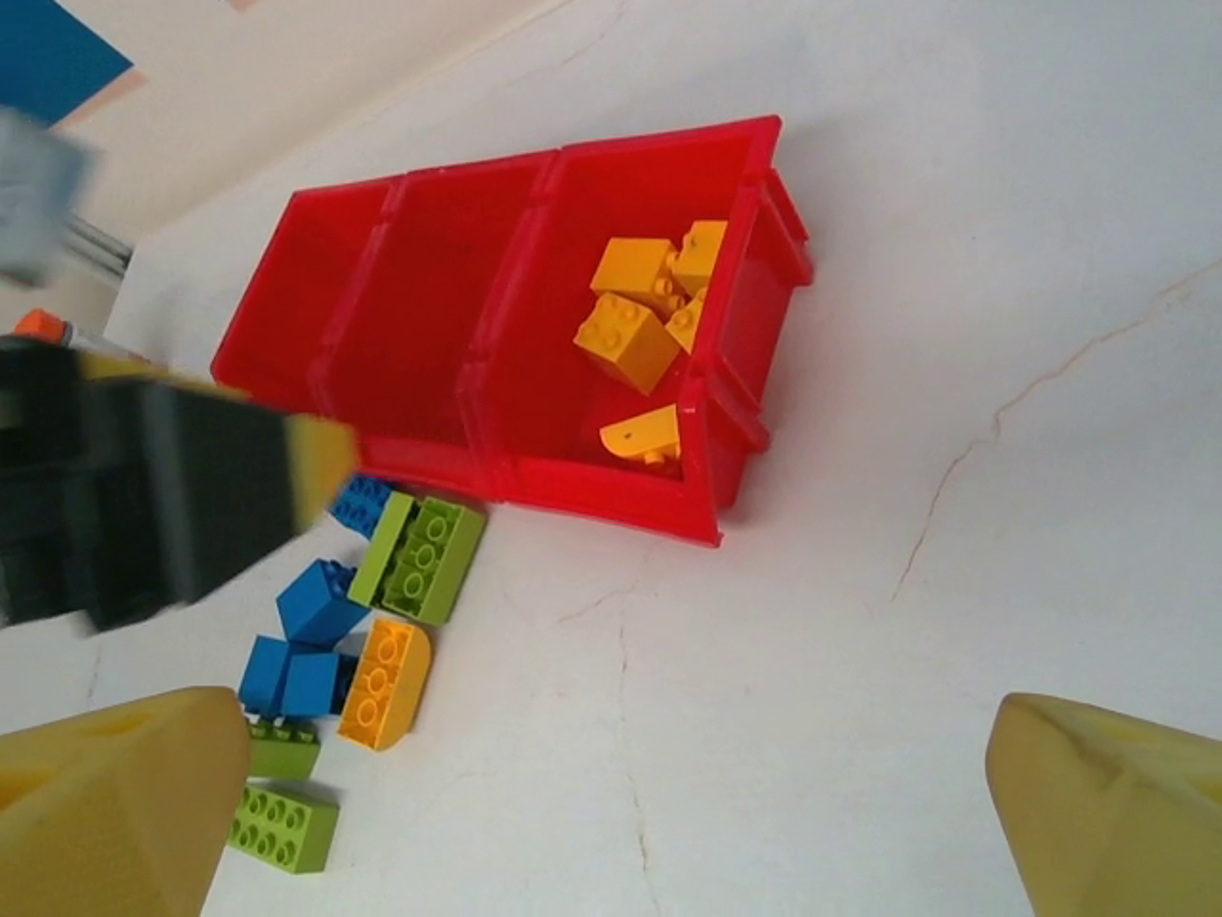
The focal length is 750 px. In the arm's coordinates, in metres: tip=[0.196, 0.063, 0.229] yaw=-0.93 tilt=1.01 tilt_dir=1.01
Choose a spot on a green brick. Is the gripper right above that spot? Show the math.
Green brick: pixel (287, 830)
Going straight down, the gripper lands at: (917, 784)
Gap right in the image ≈ -0.308 m
Gap up in the image ≈ -0.020 m
Image right, in the arm's axes = (cos(yaw), sin(yaw)) = (cos(-0.93), sin(-0.93)) = (0.598, -0.802)
Image up, in the arm's axes = (-sin(yaw), cos(yaw)) = (0.802, 0.598)
Move = gap right × image right + gap up × image up = -0.308 × (0.598, -0.802) + (-0.020) × (0.802, 0.598) = (-0.200, 0.235) m
New position = tip + move = (0.196, 0.063) + (-0.200, 0.235) = (-0.004, 0.298) m
Length of the move = √((-0.200)² + 0.235²) = 0.309 m
Lined up (within 0.02 m)? 0.309 ≥ 0.02, so no
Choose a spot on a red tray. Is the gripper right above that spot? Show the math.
Red tray: pixel (413, 306)
Going straight down, the gripper lands at: (917, 784)
Gap right in the image ≈ -0.243 m
Gap up in the image ≈ 0.270 m
Image right, in the arm's axes = (cos(yaw), sin(yaw)) = (cos(-0.93), sin(-0.93)) = (0.598, -0.802)
Image up, in the arm's axes = (-sin(yaw), cos(yaw)) = (0.802, 0.598)
Move = gap right × image right + gap up × image up = -0.243 × (0.598, -0.802) + 0.270 × (0.802, 0.598) = (0.071, 0.356) m
New position = tip + move = (0.196, 0.063) + (0.071, 0.356) = (0.267, 0.419) m
Length of the move = √(0.071² + 0.356²) = 0.363 m
Lined up (within 0.02 m)? 0.363 ≥ 0.02, so no
